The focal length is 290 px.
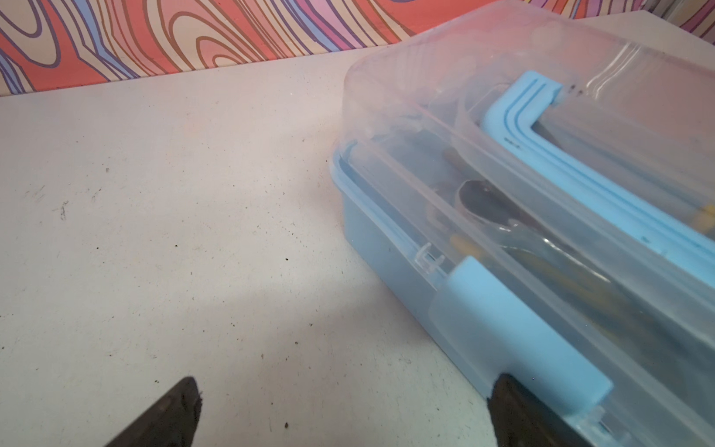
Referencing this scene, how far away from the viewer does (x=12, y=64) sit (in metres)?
0.357

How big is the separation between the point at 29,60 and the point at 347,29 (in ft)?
1.387

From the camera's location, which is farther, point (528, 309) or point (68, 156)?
point (68, 156)

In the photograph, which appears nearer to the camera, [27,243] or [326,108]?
[27,243]

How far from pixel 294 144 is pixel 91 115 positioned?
0.815 feet

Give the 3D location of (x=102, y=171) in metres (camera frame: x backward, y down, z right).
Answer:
(-0.277, -0.048, -0.253)

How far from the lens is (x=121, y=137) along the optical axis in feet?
1.005

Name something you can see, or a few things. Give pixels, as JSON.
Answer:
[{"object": "cloudy lid", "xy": [419, 76]}, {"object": "tools", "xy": [478, 198]}]

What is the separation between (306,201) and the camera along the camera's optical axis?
10.29 inches

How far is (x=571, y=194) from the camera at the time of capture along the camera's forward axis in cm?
10.5

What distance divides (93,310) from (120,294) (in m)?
0.019

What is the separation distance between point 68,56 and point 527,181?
0.545 m

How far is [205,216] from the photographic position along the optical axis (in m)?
0.249

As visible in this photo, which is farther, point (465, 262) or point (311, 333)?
point (311, 333)

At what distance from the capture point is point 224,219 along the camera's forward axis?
0.809ft

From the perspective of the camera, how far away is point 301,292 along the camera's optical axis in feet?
0.694

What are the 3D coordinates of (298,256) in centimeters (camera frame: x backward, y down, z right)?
(-22.9, 2.4, -4.7)

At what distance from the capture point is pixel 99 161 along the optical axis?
0.935 feet
